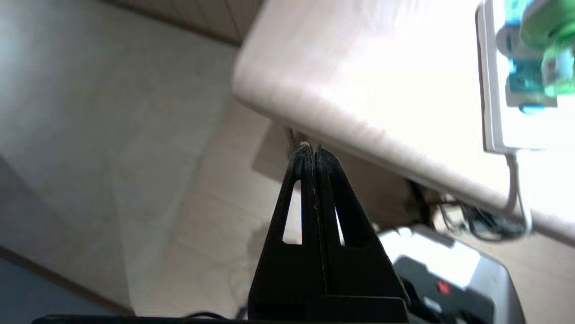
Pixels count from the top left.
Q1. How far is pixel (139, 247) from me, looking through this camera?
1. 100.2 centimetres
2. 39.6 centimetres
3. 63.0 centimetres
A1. 1.

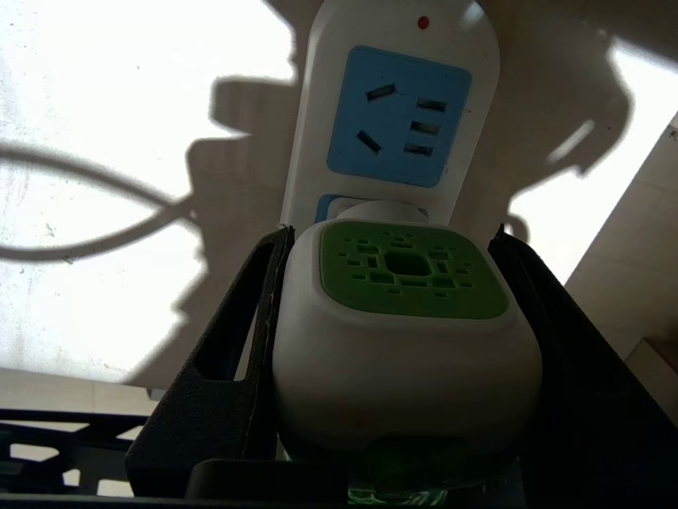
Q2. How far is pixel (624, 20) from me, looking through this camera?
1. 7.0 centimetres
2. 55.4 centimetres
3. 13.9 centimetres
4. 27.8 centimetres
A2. 3.

